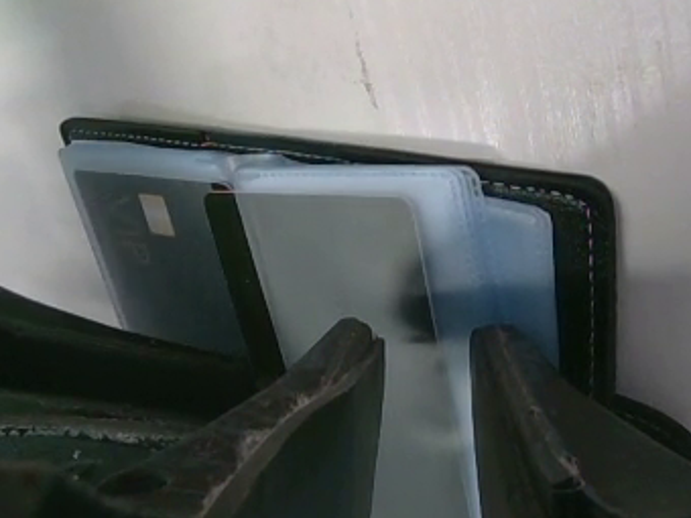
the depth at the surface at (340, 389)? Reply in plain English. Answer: The surface at (340, 389) lies at roughly 10.5 centimetres from the camera.
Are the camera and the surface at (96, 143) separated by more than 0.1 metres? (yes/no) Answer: Yes
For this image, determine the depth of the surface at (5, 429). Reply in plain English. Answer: The camera sees the surface at (5, 429) at a depth of 16.9 centimetres.
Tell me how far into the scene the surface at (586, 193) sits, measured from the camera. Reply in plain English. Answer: The range from the camera to the surface at (586, 193) is 12.6 centimetres.
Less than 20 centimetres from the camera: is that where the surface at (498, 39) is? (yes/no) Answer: Yes
